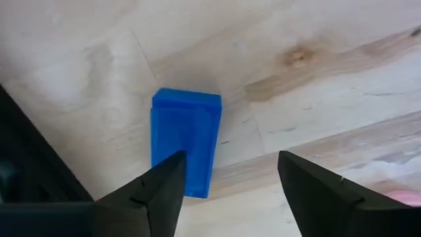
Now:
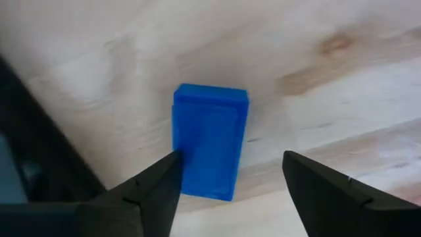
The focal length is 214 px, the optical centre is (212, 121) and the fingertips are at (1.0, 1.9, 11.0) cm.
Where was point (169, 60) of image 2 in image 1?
[144, 66]
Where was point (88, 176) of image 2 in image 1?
[67, 176]
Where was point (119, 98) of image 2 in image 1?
[96, 101]
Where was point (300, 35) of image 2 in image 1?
[265, 47]
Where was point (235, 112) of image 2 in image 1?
[210, 116]
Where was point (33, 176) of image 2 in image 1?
[9, 176]
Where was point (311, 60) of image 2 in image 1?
[275, 70]
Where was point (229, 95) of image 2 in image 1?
[205, 99]
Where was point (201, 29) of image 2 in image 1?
[175, 39]
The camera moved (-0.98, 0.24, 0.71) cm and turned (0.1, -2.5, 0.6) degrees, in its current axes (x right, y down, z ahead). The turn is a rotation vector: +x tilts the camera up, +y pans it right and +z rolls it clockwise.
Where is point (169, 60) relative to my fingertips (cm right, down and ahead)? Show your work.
Same point in image 1: (144, 66)
Lens distortion: small, but the shift is too small to rely on once the turn is undone
Depth ≈ 10.5 cm
Right of the camera = (x - centre x) * depth / focal length = (169 - 212) * 10.5 / 214 = -2.1 cm
Down from the camera = (y - centre y) * depth / focal length = (60 - 121) * 10.5 / 214 = -3.0 cm
Offset = (right, down, depth) - fingertips = (-2.1, -3.0, 10.5) - (1.0, 1.9, 11.0) = (-3.1, -4.9, -0.5) cm
Would the fingertips close on that exact spot? no
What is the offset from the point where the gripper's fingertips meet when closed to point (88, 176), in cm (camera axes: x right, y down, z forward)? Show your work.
Same point in image 1: (67, 176)
Lens distortion: small
Without the rotation = (67, 176) rotated by (-0.1, 2.5, -0.6) degrees = (81, 176)
Disparity in x = 81 - 88 = -7 px, too small to triangulate
Depth ≈ 13.4 cm
Right of the camera = (x - centre x) * depth / focal length = (88 - 212) * 13.4 / 214 = -7.8 cm
Down from the camera = (y - centre y) * depth / focal length = (176 - 121) * 13.4 / 214 = 3.4 cm
Offset = (right, down, depth) - fingertips = (-7.8, 3.4, 13.4) - (1.0, 1.9, 11.0) = (-8.8, 1.5, 2.4) cm
Would the fingertips close on that exact spot? no
